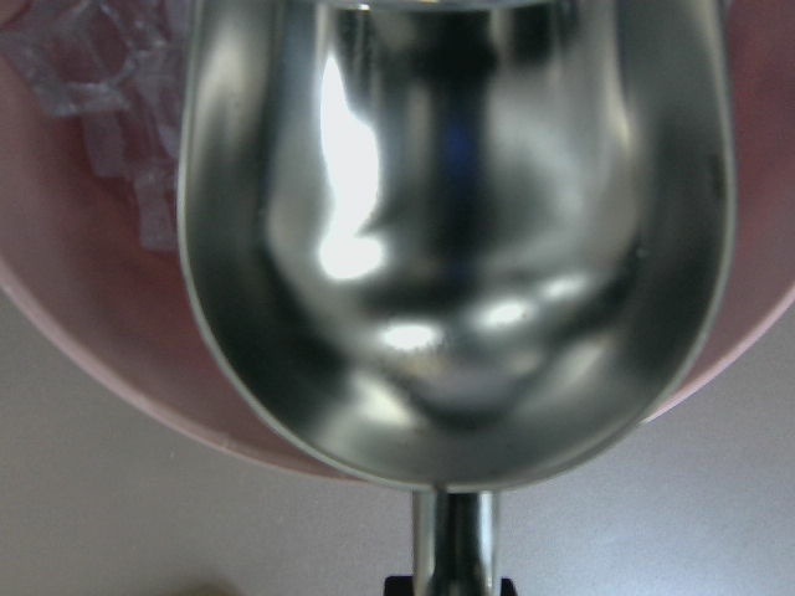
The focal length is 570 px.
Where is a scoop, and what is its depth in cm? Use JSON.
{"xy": [501, 334], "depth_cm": 14.7}
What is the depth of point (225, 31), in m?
0.143
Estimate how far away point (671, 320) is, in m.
0.141
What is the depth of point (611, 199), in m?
0.148
